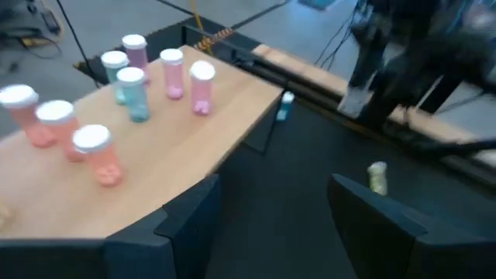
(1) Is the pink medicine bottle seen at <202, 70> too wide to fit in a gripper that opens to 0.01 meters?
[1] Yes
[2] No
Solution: [1]
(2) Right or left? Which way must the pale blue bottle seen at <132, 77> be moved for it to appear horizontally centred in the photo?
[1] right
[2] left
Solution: [1]
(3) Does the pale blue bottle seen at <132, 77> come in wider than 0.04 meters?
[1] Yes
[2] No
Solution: [2]
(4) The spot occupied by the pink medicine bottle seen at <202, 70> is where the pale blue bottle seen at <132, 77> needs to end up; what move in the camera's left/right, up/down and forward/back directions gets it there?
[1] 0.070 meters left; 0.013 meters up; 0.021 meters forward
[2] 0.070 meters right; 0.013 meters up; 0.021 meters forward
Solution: [2]
